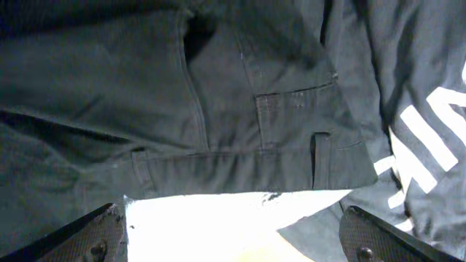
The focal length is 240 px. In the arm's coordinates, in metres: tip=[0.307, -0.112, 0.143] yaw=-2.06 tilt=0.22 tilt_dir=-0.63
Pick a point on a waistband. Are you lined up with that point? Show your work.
Waistband: pixel (240, 157)
Where the gripper would land: (227, 136)
Gap right in the picture ≈ 0.014 m
Gap up in the picture ≈ -0.021 m
Picture right, in the arm's axes = (cos(yaw), sin(yaw)) = (cos(-2.06), sin(-2.06)) = (-0.470, -0.883)
Picture up, in the arm's axes = (-sin(yaw), cos(yaw)) = (0.883, -0.470)
Move = gap right · picture right + gap up · picture up = 0.014 · (-0.470, -0.883) + (-0.021) · (0.883, -0.470) = (-0.025, -0.002) m
Target = tip + move = (0.307, -0.112) + (-0.025, -0.002) = (0.282, -0.114) m
Length of the move = √((-0.025)² + (-0.002)²) = 0.025 m
Lined up (within 0.02 m)? 0.025 ≥ 0.02, so no
